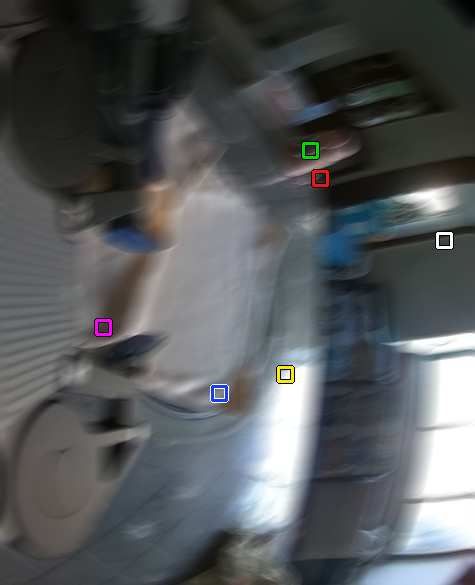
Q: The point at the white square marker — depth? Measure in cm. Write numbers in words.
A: One hundred fifty-nine centimetres.
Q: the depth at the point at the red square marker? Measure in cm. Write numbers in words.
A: Two hundred sixty-three centimetres.
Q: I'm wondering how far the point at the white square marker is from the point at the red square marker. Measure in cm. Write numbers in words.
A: One hundred forty-nine centimetres.
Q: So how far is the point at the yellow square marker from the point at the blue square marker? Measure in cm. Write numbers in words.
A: Seventeen centimetres.
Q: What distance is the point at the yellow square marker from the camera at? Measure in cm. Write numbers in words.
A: Forty-two centimetres.
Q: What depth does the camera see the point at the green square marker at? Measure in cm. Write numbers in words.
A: Fifty centimetres.
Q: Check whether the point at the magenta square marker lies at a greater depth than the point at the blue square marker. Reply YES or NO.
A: NO.
